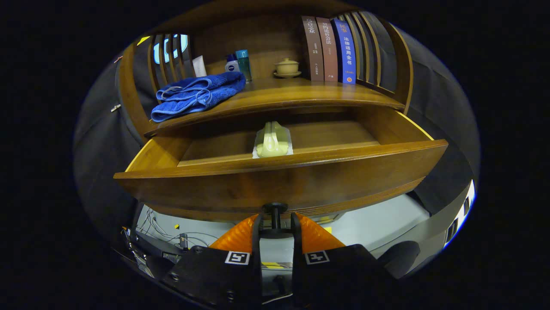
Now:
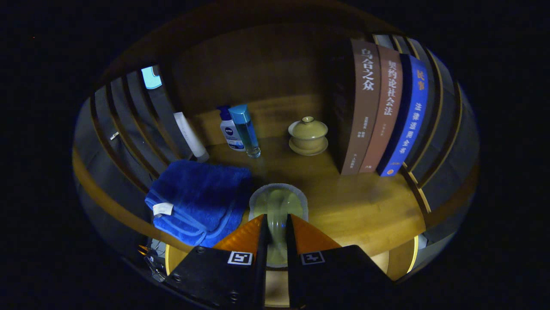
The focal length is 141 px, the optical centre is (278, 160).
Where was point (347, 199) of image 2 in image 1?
[317, 86]
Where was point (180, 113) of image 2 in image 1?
[199, 57]
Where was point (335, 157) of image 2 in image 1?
[307, 78]
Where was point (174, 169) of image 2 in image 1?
[189, 79]
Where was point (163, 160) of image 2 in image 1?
hidden
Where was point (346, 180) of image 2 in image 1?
[317, 84]
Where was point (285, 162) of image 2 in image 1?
[270, 82]
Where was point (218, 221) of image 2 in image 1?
[219, 84]
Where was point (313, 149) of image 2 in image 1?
[290, 74]
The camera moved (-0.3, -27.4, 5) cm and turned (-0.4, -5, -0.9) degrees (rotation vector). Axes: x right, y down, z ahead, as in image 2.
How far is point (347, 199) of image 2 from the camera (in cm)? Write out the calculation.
Match in image 1: (317, 86)
Lens distortion: too large to triangulate
Estimated depth: about 21.3 cm
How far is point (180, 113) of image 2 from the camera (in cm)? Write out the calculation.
Match in image 1: (199, 57)
Lens distortion: too large to triangulate
Estimated depth: about 24.1 cm
